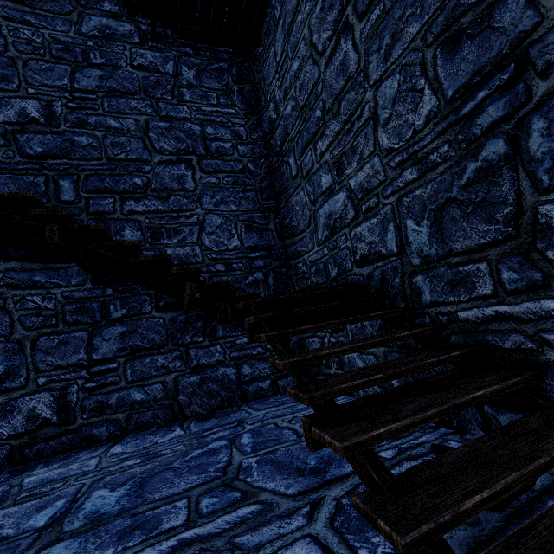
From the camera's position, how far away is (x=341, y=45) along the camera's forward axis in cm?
367

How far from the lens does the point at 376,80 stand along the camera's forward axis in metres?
3.18

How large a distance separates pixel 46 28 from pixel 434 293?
8216 mm

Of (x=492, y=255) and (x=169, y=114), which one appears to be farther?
(x=169, y=114)

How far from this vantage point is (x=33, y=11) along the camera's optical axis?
17.5 ft

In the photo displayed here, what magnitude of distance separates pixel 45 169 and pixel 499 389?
22.3 ft

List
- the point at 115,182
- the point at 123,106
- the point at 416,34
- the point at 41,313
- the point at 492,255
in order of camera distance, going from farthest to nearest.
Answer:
the point at 123,106 > the point at 115,182 > the point at 41,313 > the point at 416,34 > the point at 492,255

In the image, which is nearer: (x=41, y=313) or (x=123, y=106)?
(x=41, y=313)

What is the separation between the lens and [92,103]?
533cm

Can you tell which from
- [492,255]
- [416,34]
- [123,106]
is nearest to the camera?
[492,255]

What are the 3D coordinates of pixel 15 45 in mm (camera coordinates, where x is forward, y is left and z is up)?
(5094, 4815, 4258)

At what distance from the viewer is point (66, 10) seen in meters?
5.55

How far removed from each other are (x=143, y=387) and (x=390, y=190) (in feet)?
15.6

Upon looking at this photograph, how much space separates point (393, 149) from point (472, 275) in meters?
1.59

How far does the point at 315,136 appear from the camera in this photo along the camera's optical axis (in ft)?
14.8

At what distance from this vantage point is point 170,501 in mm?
2383

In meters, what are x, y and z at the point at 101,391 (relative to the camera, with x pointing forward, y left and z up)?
(4.42, 2.80, -1.83)

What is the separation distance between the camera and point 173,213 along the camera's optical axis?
5.39 meters

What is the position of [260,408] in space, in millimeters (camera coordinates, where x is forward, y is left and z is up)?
(4629, 282, -2191)

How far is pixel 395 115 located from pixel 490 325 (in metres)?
2.30

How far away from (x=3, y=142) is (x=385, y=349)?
693 centimetres

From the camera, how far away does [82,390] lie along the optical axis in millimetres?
4340

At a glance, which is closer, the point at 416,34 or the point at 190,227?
the point at 416,34
